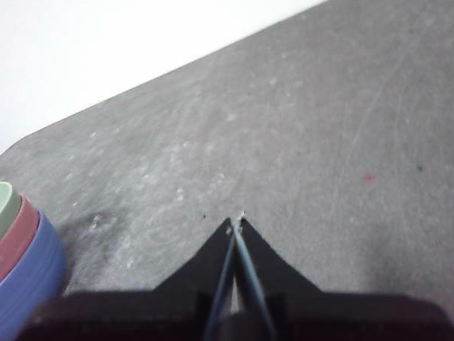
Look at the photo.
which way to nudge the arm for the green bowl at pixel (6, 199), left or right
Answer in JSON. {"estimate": "left"}
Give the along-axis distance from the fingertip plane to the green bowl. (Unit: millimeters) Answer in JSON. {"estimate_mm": 151}
